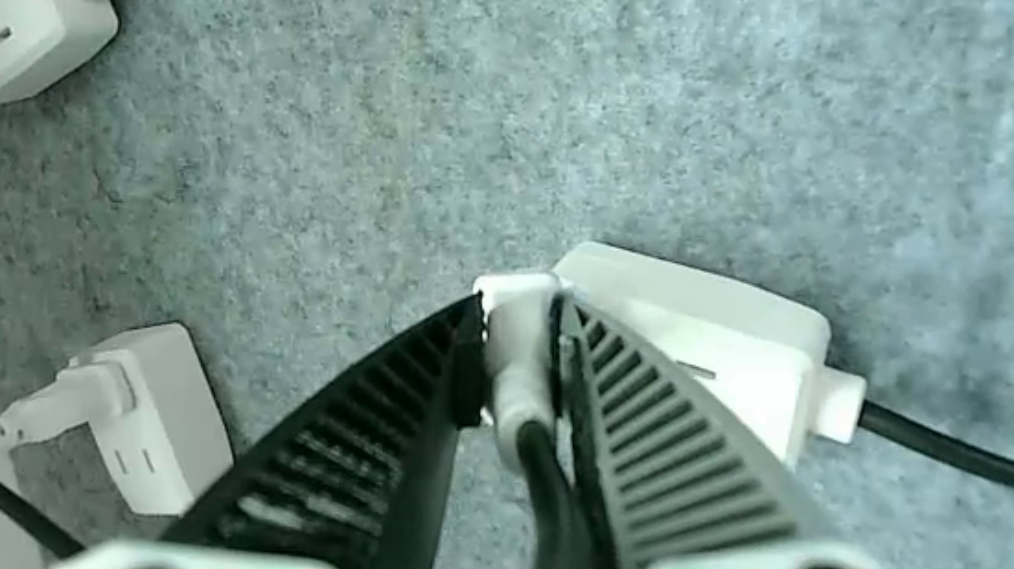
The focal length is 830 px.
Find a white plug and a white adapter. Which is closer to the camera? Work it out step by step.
White plug: at (28, 13), depth ≈ 19.5 cm
White adapter: at (748, 341), depth ≈ 13.3 cm
Comparison: 13.3 < 19.5
Closer: white adapter
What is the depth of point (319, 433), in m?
0.098
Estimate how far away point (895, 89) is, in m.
0.133
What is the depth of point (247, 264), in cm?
21.1
